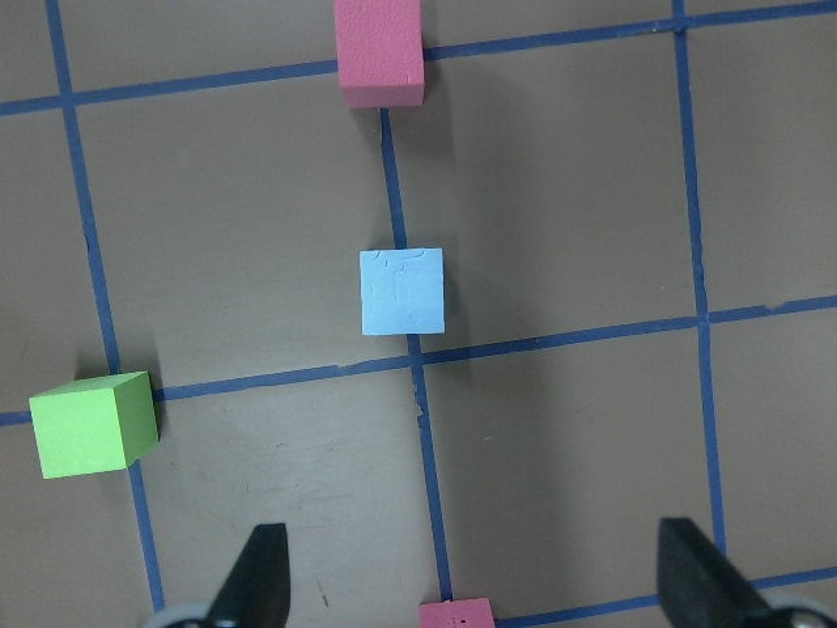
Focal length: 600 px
Q1. sideways and vertical correction to aim the gripper at the pink cube seen at (379,32)? I need it in meters.
A1. 0.042 left, 0.225 up

Q2. Is the gripper going to be short of the pink cube seen at (379,32) even after moving 0.7 m in the direction it points? True or false?
A2. false

